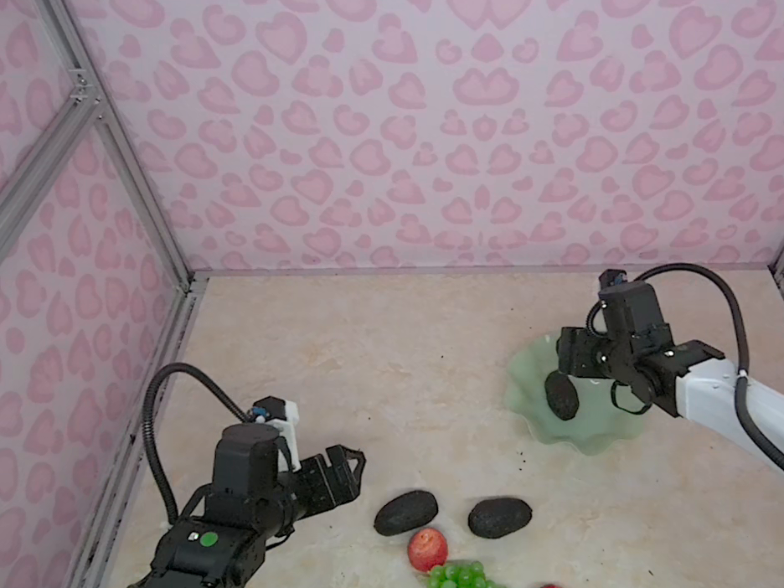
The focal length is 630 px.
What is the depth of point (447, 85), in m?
0.983
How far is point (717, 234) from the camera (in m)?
1.215
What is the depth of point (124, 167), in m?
1.048
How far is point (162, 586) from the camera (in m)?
0.534
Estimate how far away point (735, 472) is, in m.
0.960
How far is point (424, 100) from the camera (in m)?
1.006
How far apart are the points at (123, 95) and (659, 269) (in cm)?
85.0
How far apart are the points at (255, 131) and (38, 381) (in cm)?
49.8
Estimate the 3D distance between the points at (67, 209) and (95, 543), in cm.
50.0
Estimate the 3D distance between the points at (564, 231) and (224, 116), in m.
0.635
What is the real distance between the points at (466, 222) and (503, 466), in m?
0.466
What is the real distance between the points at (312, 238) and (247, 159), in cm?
19.6
